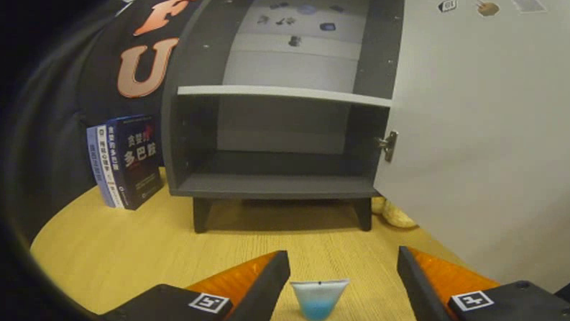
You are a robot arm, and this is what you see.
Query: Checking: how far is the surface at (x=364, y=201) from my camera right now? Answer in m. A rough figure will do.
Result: about 0.49 meters
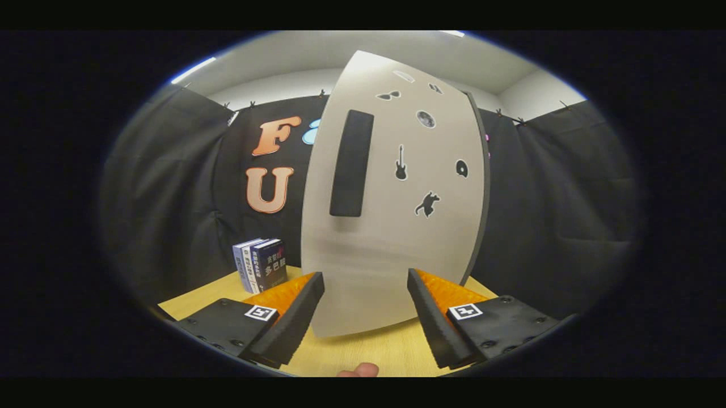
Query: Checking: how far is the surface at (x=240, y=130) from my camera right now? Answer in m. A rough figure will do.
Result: about 0.95 meters
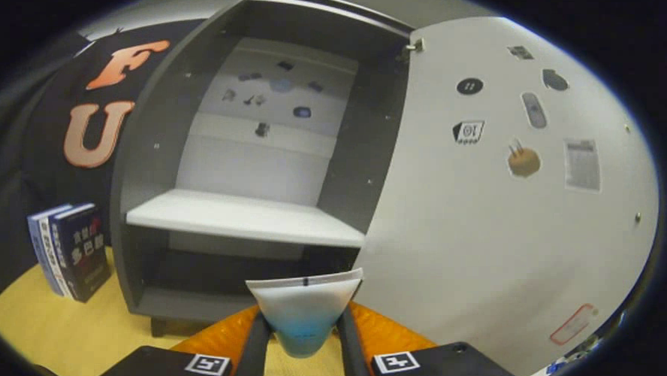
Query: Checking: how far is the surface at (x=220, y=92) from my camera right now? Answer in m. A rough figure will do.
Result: about 0.62 meters
